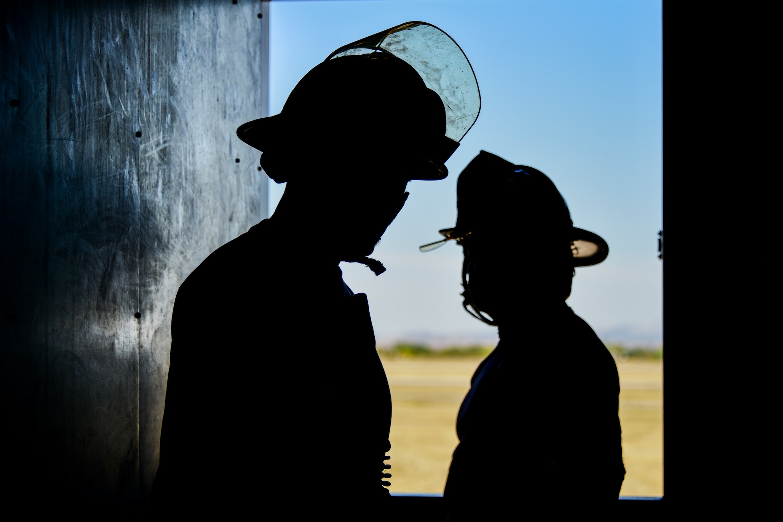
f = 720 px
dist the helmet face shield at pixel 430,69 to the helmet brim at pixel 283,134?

~0.3 m

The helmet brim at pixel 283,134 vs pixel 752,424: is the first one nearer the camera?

Yes

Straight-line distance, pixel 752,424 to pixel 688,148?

~0.6 m

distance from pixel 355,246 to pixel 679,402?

~0.9 m

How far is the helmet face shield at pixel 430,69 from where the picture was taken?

~1.2 m

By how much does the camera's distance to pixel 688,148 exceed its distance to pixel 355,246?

~0.5 m

